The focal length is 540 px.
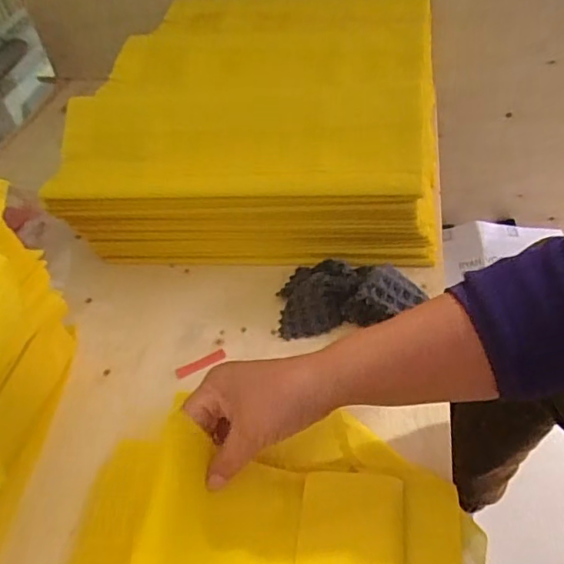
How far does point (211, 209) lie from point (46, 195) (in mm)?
161

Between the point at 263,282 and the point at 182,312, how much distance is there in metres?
0.09

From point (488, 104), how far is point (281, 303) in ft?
1.79

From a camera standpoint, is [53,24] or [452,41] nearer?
[452,41]

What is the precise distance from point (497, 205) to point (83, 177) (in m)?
0.73

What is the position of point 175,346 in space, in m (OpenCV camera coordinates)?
(-0.100, 0.061, 0.529)

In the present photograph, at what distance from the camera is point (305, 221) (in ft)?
1.73

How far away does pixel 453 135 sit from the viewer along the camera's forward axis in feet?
2.90

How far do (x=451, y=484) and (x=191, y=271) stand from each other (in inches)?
13.29

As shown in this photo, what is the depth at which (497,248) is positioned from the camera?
94.3 cm

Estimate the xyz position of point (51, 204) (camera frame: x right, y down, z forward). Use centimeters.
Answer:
(-22.1, -7.5, 54.0)

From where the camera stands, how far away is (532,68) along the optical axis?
0.80m

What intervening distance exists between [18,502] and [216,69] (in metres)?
0.47

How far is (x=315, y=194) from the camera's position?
0.48m

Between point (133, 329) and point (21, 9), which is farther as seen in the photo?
point (21, 9)

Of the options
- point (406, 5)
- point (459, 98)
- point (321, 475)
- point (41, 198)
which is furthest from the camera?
point (459, 98)

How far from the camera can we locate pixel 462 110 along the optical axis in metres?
0.85

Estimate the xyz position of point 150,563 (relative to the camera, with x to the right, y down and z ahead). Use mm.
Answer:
(-86, 186, 374)

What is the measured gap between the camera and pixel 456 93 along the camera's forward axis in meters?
0.83

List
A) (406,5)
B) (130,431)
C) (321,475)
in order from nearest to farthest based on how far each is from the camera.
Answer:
(321,475), (130,431), (406,5)

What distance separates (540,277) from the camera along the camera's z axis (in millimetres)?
348

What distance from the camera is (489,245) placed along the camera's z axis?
945 millimetres
